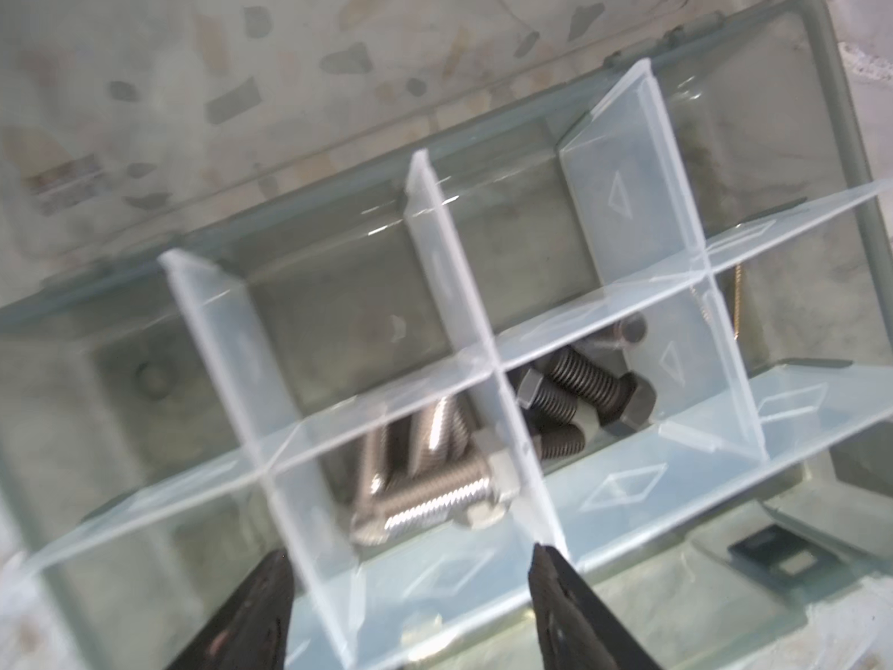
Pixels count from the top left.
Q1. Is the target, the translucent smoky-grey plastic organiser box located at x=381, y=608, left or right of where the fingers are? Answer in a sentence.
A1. In the photo, the translucent smoky-grey plastic organiser box located at x=381, y=608 is found to the left of the gripper.

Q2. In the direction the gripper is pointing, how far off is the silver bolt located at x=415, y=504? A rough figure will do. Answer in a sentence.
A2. Moving straight along its axis, the tool tip reaches the level of the silver bolt located at x=415, y=504 after 4cm.

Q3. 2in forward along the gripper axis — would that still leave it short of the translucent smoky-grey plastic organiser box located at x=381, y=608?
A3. no

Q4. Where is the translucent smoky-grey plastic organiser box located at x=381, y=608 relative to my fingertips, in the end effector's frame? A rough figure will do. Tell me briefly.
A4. Move the gripper 1cm to the left, 5cm down and 2cm forward.

